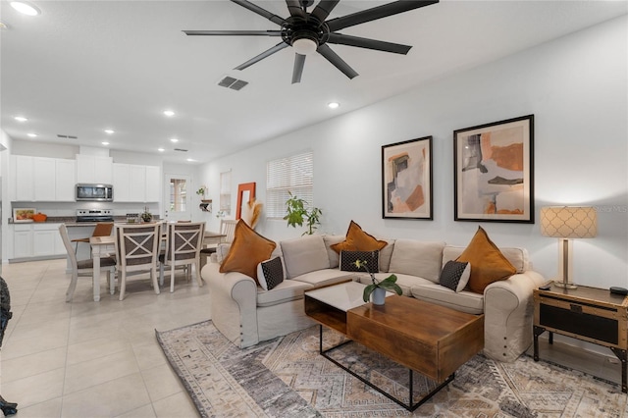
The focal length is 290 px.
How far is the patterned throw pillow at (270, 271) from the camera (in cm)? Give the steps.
Opposite edges: (270, 258), (270, 290)
True size ~ 31.5 cm
Size in pixels = 290 - 258 = 32 px
Distance from the camera = focal length * true size / size in pixels = 290 * 31.5 / 32 = 285.5 cm
